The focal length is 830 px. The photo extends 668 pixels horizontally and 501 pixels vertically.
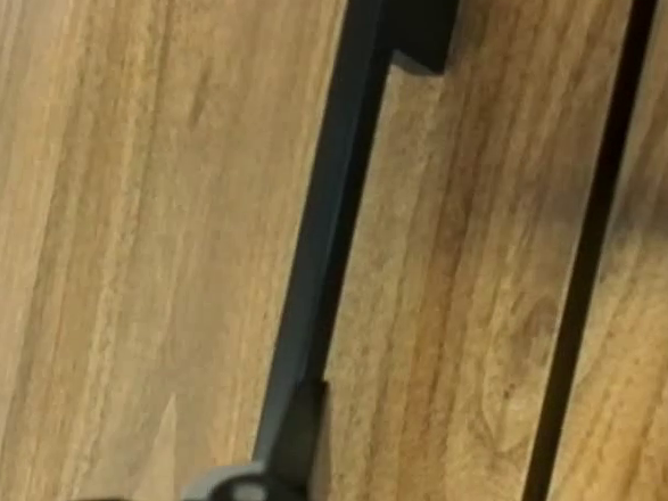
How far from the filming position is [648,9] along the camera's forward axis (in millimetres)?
187

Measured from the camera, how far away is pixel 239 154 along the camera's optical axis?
250 millimetres

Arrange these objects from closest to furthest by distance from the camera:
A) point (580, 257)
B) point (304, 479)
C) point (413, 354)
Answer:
point (304, 479) < point (580, 257) < point (413, 354)

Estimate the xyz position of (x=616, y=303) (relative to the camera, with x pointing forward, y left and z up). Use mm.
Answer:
(180, -62, -12)

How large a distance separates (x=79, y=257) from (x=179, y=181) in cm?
5.0

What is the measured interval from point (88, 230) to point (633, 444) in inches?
7.47

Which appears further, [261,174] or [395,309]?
[261,174]

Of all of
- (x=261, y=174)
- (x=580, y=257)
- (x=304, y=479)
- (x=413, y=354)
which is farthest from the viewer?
(x=261, y=174)

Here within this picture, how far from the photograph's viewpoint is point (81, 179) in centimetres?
29.1

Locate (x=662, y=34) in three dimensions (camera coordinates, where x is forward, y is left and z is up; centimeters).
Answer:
(18.4, -7.3, 4.8)

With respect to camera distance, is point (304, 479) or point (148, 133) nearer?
point (304, 479)

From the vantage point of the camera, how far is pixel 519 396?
190 mm

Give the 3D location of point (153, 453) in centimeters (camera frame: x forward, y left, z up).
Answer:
(25.4, 5.5, -6.2)

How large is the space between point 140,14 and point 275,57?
0.062 metres

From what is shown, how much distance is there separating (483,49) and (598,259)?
0.061 meters

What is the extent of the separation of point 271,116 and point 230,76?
22 mm

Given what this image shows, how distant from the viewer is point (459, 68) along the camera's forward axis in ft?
0.696

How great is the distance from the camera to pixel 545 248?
0.192 meters

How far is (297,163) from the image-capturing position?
0.237m

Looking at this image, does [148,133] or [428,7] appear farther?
[148,133]

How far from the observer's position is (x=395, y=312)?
0.697 ft

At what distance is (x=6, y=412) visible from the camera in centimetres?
29.8

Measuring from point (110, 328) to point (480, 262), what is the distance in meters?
0.131
